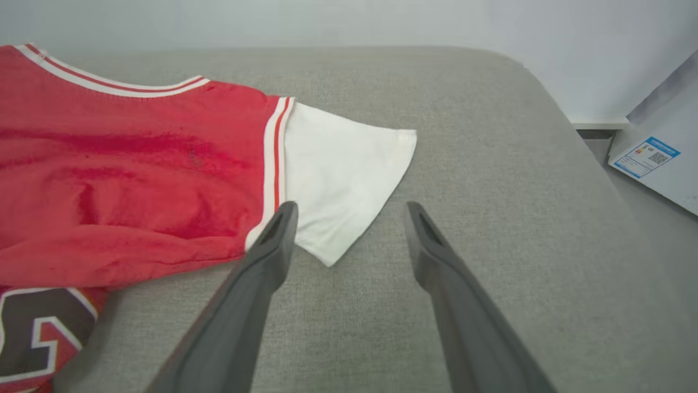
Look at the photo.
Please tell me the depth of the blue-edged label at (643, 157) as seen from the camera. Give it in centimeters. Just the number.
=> 59.9
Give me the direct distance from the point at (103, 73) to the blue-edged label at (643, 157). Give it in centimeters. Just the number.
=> 103.3
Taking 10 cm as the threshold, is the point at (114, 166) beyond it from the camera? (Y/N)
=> Y
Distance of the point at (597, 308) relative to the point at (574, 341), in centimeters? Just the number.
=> 3.4
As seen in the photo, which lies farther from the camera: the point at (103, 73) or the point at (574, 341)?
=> point at (103, 73)
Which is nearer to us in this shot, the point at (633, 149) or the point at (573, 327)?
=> point at (573, 327)
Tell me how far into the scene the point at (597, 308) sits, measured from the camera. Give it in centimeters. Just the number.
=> 17.6
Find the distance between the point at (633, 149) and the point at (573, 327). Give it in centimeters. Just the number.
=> 72.1
